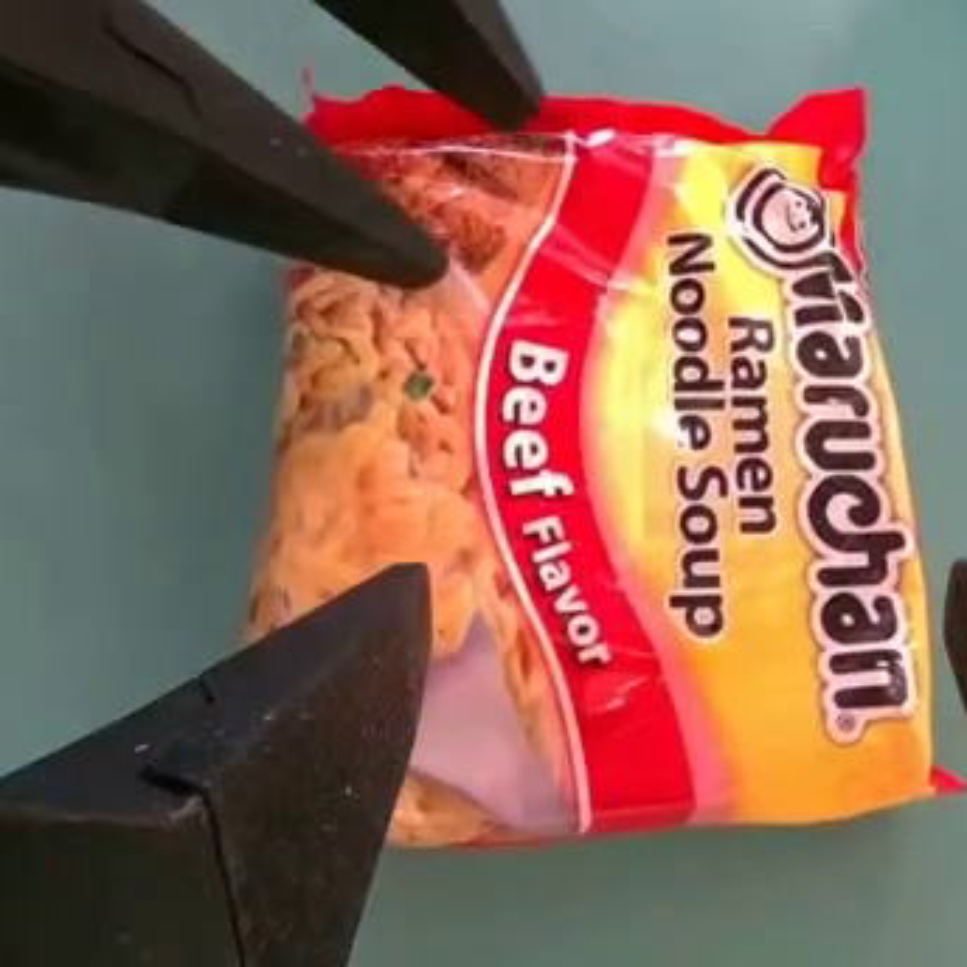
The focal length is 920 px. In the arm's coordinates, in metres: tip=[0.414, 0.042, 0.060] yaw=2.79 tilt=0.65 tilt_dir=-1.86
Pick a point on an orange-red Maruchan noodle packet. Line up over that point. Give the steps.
Orange-red Maruchan noodle packet: pixel (588, 423)
Where the gripper would land: (704, 640)
Error right in the picture ≈ -0.017 m
Error up in the picture ≈ 0.033 m
Picture right, in the arm's axes = (cos(yaw), sin(yaw)) = (cos(2.79), sin(2.79)) = (-0.939, 0.344)
Picture up, in the arm's axes = (-sin(yaw), cos(yaw)) = (-0.344, -0.939)
Move = error right × picture right + error up × picture up = -0.017 × (-0.939, 0.344) + 0.033 × (-0.344, -0.939) = (0.005, -0.037) m
New position = tip + move = (0.414, 0.042) + (0.005, -0.037) = (0.419, 0.005) m
Distance to move = √(0.005² + (-0.037)²) = 0.037 m
Lined up already (within 0.02 m)? 0.037 ≥ 0.02, so no
